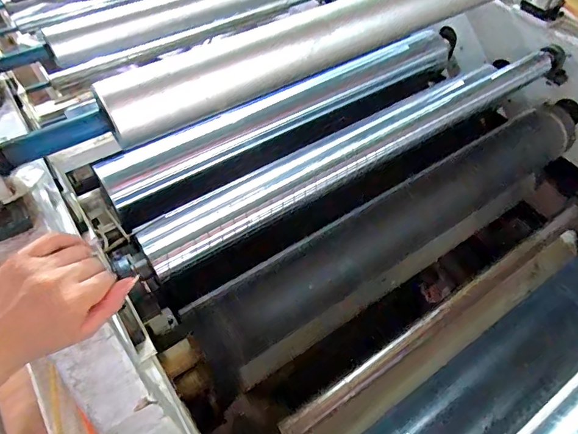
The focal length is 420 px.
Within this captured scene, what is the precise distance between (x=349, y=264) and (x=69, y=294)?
78.4 cm

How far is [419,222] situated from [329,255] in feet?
0.860

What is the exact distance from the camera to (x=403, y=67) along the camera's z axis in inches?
61.69

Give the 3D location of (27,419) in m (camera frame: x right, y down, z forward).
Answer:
(-0.881, 0.684, 1.428)

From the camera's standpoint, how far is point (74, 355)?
1.299ft

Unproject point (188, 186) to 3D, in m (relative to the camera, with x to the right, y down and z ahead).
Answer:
(-0.302, -0.093, 1.273)

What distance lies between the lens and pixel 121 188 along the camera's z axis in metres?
1.221

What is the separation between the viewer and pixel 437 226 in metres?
1.163

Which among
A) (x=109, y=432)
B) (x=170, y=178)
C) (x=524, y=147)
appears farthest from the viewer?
(x=524, y=147)

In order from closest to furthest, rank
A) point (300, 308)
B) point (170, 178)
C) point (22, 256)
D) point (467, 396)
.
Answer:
1. point (22, 256)
2. point (467, 396)
3. point (300, 308)
4. point (170, 178)

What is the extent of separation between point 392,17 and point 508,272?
1.053 meters

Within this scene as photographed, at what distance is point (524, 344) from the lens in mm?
935

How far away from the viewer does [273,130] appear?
1395mm

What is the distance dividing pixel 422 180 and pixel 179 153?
705 millimetres

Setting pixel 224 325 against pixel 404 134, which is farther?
pixel 404 134

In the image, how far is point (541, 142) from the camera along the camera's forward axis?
1383 mm

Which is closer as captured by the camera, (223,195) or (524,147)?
(223,195)

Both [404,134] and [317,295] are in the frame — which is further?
[404,134]

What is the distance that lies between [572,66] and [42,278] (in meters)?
1.562

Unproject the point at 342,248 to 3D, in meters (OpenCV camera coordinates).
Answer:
(0.133, 0.078, 1.052)

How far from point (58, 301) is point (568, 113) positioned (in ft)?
5.192

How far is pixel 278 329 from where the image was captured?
100.0 cm

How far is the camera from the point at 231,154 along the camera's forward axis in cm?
134.0
